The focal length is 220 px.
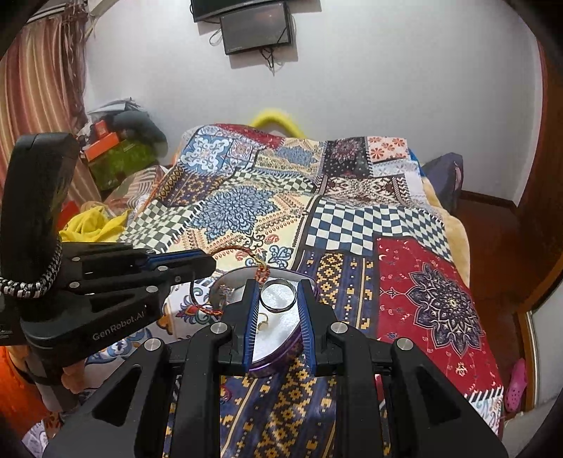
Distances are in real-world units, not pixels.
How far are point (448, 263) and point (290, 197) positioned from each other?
26.8 cm

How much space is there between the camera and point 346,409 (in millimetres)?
42

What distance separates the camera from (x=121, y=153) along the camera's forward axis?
122.0cm

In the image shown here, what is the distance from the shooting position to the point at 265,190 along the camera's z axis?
35.4 centimetres

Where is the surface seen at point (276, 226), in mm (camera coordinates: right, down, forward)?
(2, -9, 278)

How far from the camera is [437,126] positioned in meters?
0.94

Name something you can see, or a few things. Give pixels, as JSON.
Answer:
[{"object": "silver bangle", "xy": [278, 294]}]

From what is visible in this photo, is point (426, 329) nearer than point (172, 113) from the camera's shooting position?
Yes

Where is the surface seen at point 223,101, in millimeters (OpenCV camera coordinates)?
(-332, -861, 1217)

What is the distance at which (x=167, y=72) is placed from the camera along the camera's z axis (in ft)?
3.59

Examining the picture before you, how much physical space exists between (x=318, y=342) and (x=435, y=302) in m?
0.17

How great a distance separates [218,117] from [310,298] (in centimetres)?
150.4

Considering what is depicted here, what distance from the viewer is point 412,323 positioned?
0.15 meters

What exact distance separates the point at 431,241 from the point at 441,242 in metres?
0.03

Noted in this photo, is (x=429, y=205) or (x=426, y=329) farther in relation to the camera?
(x=429, y=205)

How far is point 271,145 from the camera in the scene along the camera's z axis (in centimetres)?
65.4

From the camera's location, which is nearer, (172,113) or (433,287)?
(433,287)

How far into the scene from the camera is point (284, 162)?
1.816ft
